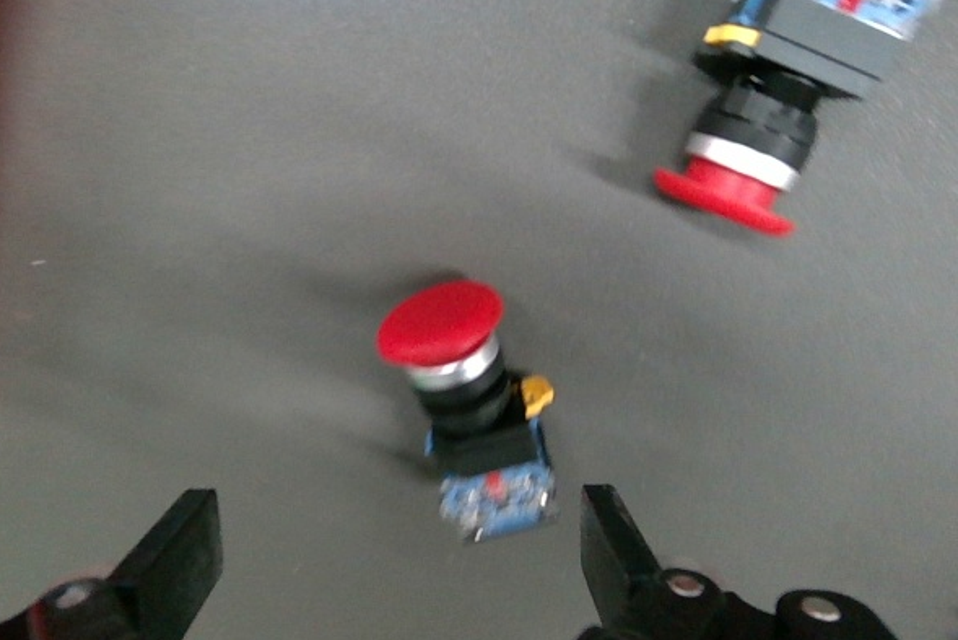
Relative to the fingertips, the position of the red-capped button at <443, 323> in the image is higher.
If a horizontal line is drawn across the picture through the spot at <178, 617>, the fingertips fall above it.
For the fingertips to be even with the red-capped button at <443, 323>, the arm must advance 2.0 centimetres.
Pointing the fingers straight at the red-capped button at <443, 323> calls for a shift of 1.0 centimetres to the right and 5.1 centimetres up.
